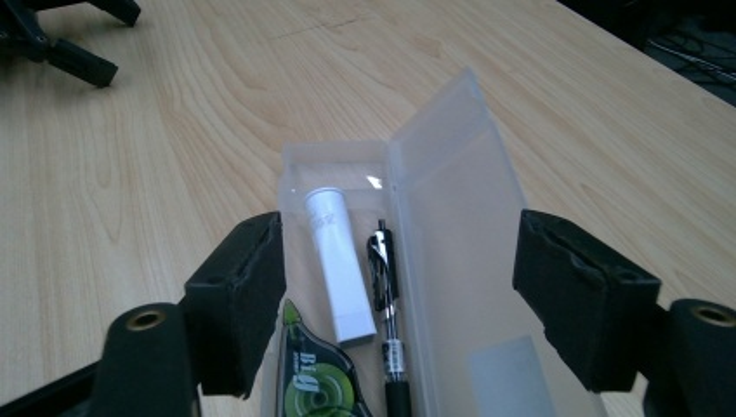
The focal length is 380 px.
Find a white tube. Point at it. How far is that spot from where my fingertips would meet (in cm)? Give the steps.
Where the fingertips would meet: at (397, 230), depth: about 11.2 cm
White tube: at (337, 261), depth: about 20.2 cm
Forward = object depth - fingertip depth = 20.2 - 11.2 = 9.0 cm
Right of the fingertips: about -2.5 cm
Down from the fingertips: about 2.2 cm
Distance = sqrt(forward^2 + right^2 + down^2) = sqrt(9.0^2 + (-2.5)^2 + 2.2^2) = 9.6 cm
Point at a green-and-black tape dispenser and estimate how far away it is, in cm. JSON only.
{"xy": [315, 379], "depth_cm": 17.3}
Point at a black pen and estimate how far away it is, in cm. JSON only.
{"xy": [387, 301], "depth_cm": 20.0}
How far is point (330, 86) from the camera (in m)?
0.32
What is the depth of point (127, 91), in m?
0.31
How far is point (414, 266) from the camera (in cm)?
22.5
